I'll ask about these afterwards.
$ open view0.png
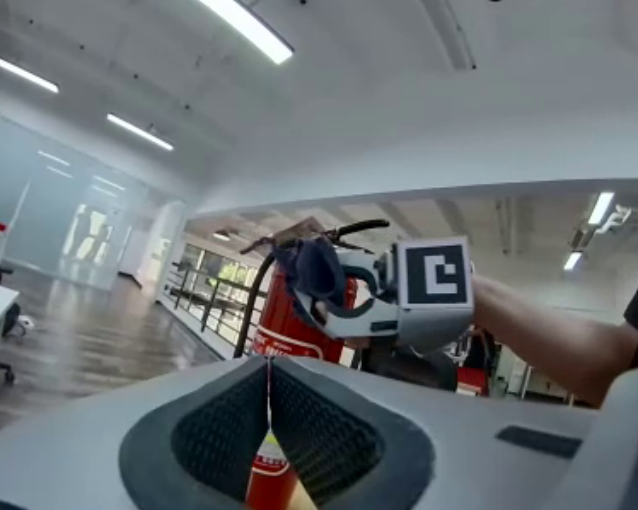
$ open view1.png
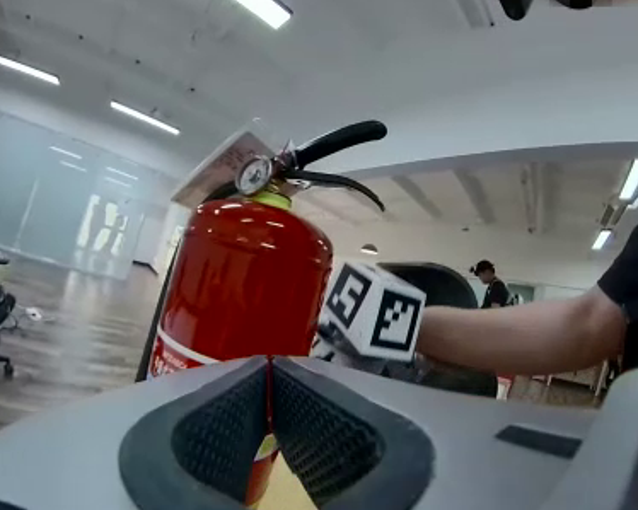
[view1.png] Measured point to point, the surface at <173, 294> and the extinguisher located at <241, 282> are 0.06 meters apart.
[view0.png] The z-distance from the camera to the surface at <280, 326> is 0.34 meters.
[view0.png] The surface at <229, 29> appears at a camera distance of 2.21 meters.
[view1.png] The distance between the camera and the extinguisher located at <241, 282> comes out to 0.16 meters.
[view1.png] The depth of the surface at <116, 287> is 3.41 meters.
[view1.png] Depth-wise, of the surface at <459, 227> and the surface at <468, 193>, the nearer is the surface at <468, 193>.
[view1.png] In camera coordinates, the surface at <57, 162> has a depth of 2.93 meters.
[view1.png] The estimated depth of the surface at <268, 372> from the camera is 0.10 meters.
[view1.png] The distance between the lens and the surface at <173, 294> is 0.17 meters.
